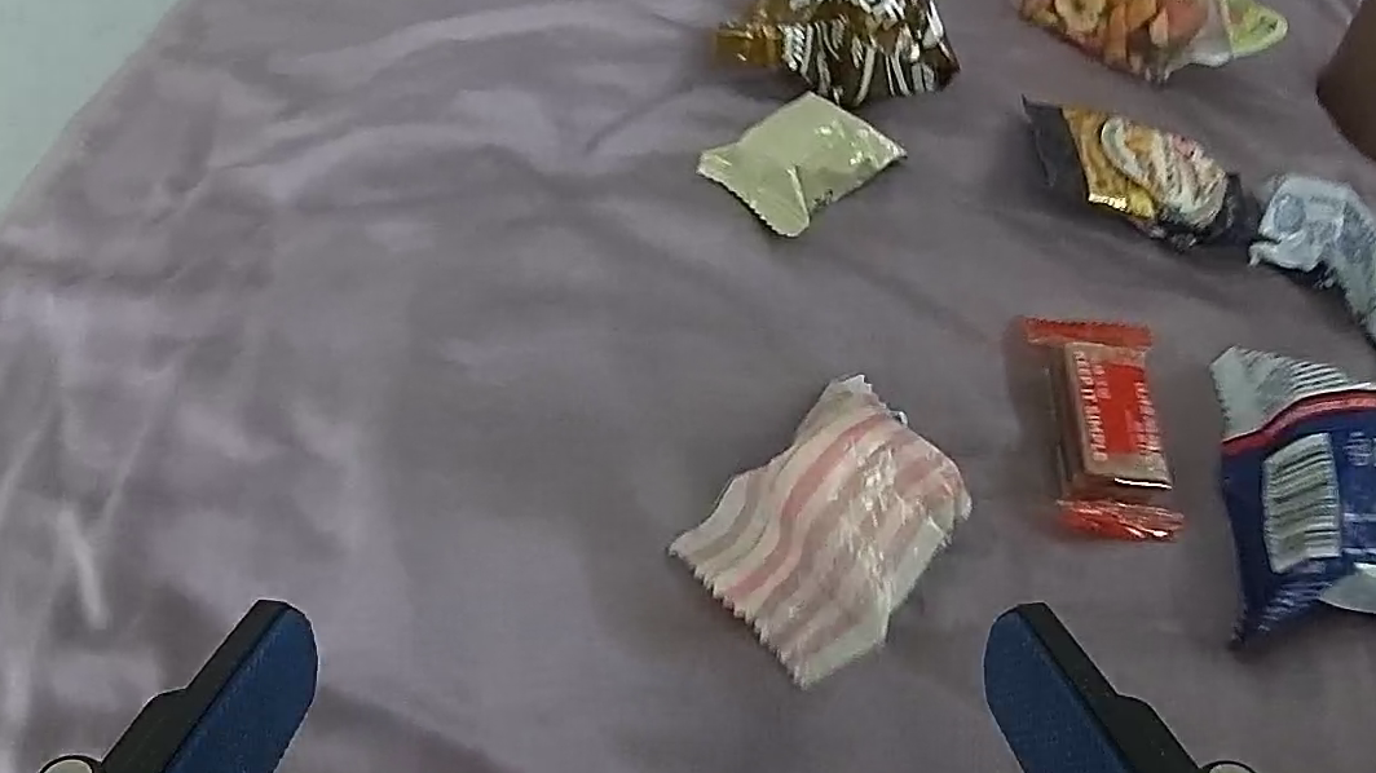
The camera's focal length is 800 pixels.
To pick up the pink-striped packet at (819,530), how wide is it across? 2 in
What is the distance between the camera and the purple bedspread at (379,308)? 8 in
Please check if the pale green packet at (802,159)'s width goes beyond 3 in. no
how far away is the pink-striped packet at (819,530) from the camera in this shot 6 in
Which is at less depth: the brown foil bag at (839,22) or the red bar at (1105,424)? the red bar
